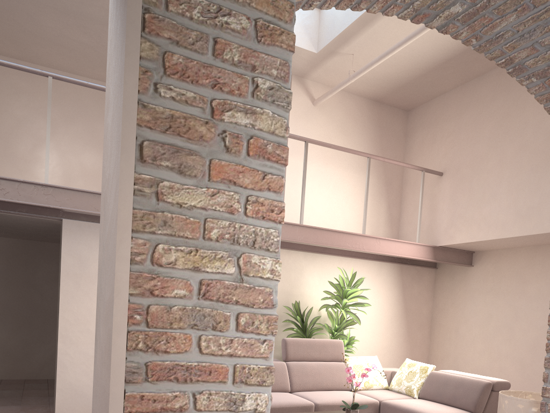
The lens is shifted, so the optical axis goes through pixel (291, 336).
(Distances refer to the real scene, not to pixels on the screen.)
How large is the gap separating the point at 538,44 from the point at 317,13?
4414 millimetres

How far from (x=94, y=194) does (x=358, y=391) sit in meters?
3.40

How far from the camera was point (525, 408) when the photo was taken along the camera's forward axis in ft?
9.02

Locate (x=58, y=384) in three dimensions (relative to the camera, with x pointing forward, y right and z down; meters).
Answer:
(4.99, -2.39, 0.49)

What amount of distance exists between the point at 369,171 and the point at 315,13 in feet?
6.13

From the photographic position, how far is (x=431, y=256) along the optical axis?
6.48m

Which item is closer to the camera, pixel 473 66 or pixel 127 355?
pixel 127 355

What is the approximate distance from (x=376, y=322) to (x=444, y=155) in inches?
95.0

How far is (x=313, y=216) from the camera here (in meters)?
6.53

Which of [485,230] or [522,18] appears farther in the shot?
[485,230]

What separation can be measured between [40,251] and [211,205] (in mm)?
6829

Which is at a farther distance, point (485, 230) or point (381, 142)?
point (381, 142)

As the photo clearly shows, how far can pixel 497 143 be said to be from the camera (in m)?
5.70

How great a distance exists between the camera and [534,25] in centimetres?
197

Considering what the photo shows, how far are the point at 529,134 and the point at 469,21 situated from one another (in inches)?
154

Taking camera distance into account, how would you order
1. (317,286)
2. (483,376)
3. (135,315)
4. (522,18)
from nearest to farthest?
(135,315) → (522,18) → (483,376) → (317,286)

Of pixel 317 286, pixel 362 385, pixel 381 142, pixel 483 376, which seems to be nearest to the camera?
pixel 483 376

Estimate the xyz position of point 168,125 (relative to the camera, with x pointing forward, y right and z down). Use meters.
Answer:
(1.21, -0.31, -0.53)

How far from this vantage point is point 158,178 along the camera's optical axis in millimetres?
1211

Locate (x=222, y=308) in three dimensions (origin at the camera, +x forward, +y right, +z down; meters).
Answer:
(1.32, -0.19, -0.08)

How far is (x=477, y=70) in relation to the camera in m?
5.82

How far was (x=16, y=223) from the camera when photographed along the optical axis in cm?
542

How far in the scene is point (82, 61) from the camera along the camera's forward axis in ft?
20.5
